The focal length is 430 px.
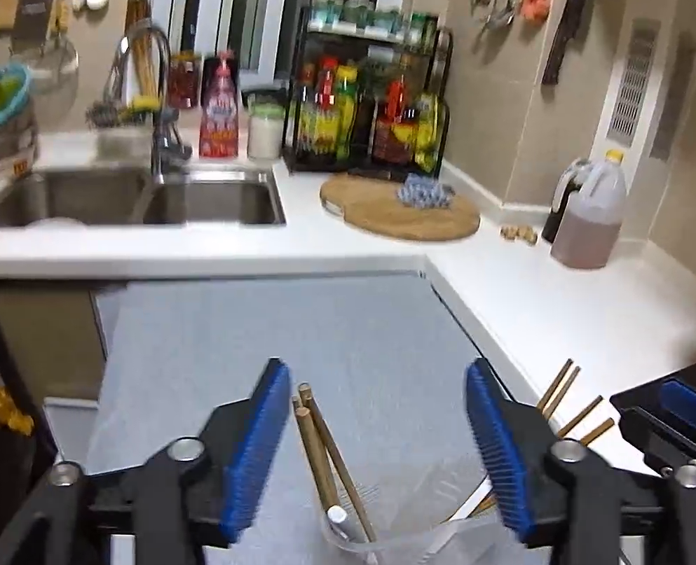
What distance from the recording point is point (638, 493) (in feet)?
0.208

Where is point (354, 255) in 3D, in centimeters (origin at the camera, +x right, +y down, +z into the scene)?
(1.1, -4.5, 72.9)

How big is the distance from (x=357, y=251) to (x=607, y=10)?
2.492 ft

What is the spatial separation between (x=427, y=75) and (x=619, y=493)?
48.10 inches

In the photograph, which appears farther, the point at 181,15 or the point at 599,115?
the point at 181,15

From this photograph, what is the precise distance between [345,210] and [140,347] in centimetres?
47.8

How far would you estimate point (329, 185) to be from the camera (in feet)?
3.093

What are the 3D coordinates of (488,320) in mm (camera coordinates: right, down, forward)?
(205, 57, 606)

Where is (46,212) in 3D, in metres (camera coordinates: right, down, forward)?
(-0.800, -0.170, 0.925)

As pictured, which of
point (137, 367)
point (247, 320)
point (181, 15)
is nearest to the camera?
point (137, 367)

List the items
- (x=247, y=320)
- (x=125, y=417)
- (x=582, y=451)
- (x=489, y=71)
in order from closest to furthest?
(x=582, y=451) < (x=125, y=417) < (x=247, y=320) < (x=489, y=71)

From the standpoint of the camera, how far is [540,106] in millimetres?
773

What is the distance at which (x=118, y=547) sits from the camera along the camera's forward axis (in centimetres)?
30.2

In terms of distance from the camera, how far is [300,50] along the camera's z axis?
99.5 centimetres

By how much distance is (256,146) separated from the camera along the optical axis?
108.5cm

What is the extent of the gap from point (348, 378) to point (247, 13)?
1.055 meters

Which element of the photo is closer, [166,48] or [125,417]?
[125,417]

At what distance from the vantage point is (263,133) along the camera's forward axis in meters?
1.065

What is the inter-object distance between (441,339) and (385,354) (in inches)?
3.83

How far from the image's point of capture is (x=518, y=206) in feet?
2.938

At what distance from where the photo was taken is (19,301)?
0.605 metres

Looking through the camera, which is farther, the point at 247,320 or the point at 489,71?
the point at 489,71

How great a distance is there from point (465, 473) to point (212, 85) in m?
1.031
